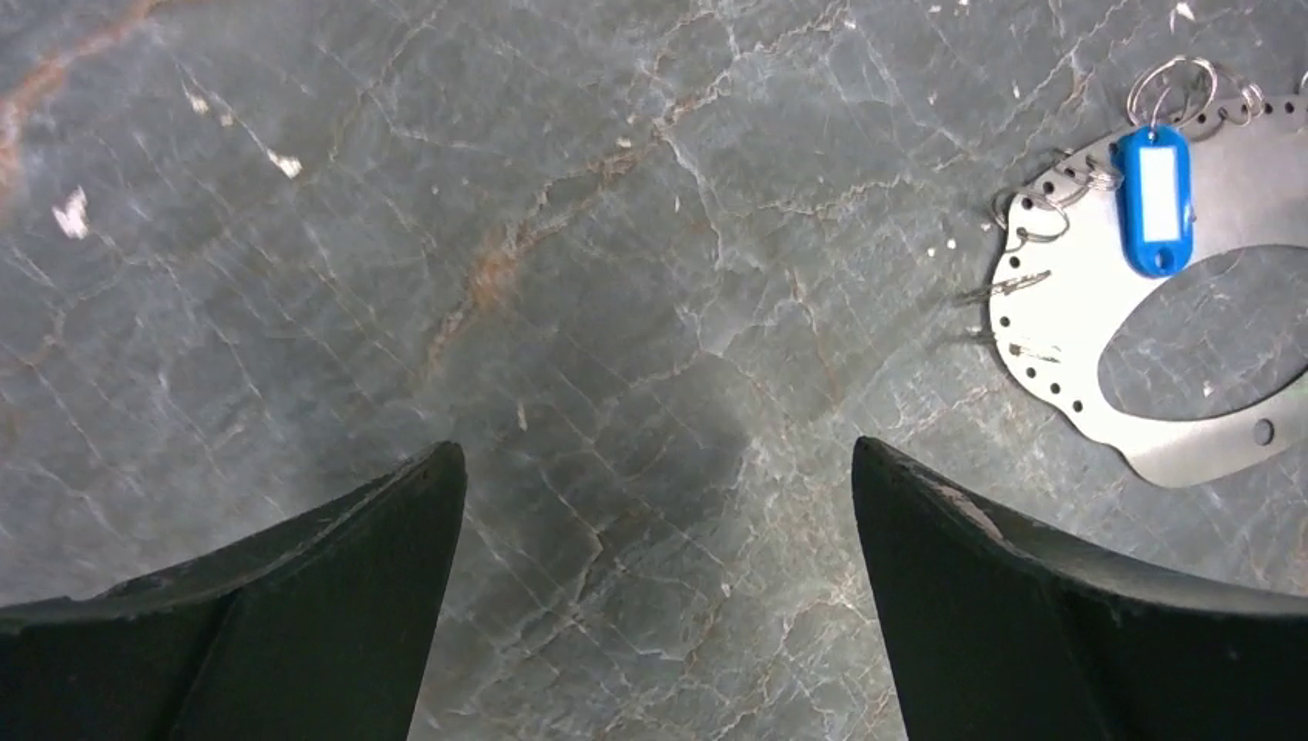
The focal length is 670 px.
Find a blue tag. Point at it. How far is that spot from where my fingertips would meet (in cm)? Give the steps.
Where the fingertips would meet: at (655, 456), depth: about 14.9 cm
Blue tag: at (1151, 158), depth: about 20.9 cm
Forward = object depth - fingertip depth = 20.9 - 14.9 = 6.0 cm
Right of the fingertips: about 15.6 cm
Down from the fingertips: about -8.7 cm
Distance = sqrt(forward^2 + right^2 + down^2) = sqrt(6.0^2 + 15.6^2 + (-8.7)^2) = 18.8 cm
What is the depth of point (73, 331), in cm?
15.3
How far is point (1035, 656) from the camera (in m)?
0.077
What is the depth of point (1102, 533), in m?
0.205
